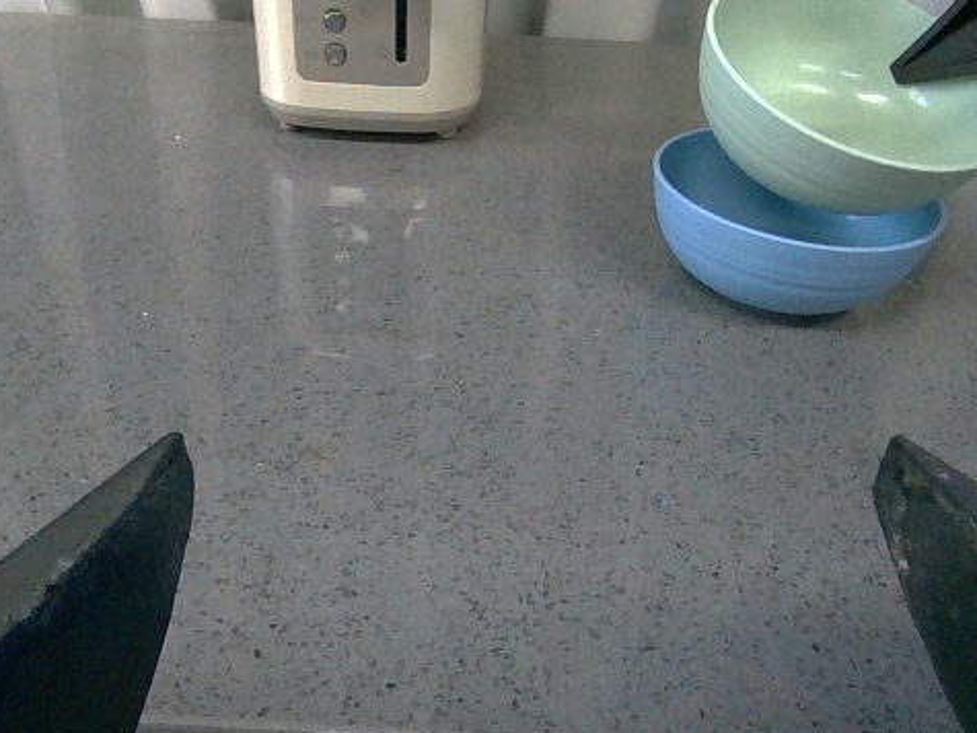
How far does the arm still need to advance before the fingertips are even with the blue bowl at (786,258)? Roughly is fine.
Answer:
~23 cm
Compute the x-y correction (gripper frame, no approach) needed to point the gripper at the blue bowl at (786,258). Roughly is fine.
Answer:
Right: 13 cm and down: 9 cm
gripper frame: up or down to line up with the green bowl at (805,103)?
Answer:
Down
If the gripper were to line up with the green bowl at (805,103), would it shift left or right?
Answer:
Right
